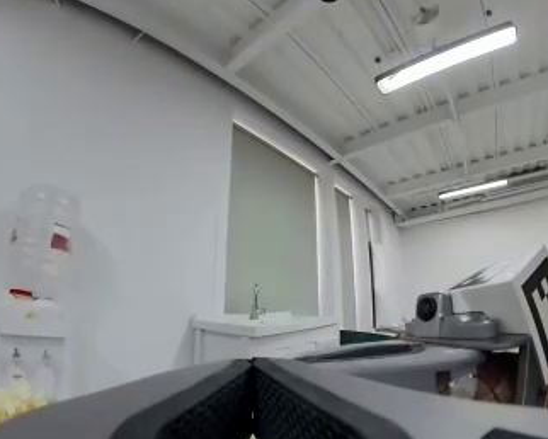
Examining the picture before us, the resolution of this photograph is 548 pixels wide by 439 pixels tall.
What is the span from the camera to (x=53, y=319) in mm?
720

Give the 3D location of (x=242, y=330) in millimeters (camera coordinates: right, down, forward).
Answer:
(-154, 569, 1230)

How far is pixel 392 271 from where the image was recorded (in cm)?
467.8

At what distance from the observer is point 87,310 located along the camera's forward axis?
1.056 m

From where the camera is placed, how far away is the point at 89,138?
123.1cm

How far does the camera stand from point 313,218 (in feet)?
10.095

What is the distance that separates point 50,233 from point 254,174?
1.801 metres

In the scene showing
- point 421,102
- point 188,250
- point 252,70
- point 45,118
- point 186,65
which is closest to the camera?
point 45,118

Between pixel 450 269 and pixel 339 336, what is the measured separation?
155.70 inches

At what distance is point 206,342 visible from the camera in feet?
4.572

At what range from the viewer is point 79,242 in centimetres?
110.0

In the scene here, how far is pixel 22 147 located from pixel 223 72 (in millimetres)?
1613

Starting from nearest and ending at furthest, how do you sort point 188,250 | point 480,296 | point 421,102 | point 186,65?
point 480,296
point 188,250
point 186,65
point 421,102

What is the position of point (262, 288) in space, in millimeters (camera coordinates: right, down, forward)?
(-91, 596, 2161)

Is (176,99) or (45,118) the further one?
(176,99)

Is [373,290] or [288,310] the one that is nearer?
[288,310]

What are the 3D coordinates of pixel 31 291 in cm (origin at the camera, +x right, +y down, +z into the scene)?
(-93.0, 27.8, 72.2)

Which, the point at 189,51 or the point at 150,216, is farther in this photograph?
the point at 189,51

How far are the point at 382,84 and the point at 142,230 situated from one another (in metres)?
2.145

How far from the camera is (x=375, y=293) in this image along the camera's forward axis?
13.374ft

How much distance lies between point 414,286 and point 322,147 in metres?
3.692

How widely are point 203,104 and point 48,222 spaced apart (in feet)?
5.084

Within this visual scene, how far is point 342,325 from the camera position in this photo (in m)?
3.209
